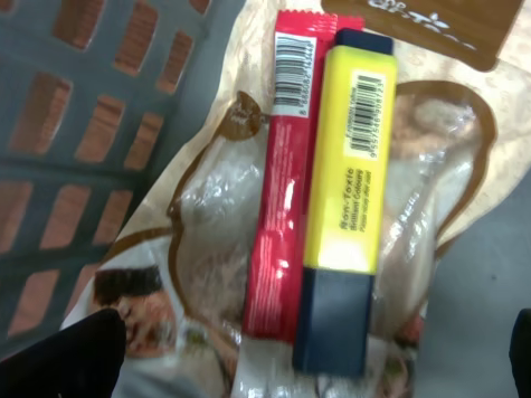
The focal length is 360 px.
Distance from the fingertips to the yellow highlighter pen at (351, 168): 0.053 m.
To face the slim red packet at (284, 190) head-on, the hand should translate 0.010 m left and 0.017 m up.
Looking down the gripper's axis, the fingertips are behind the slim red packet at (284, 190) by 0.050 m.
